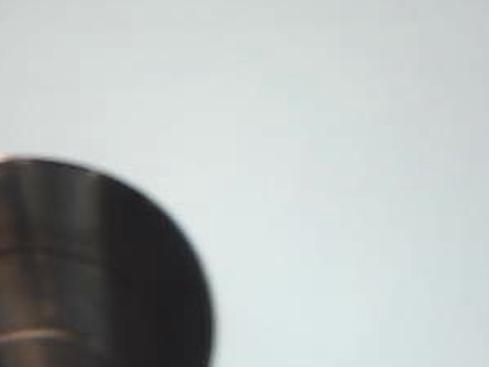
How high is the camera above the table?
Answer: 0.177 m
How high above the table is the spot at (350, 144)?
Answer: 0.000 m
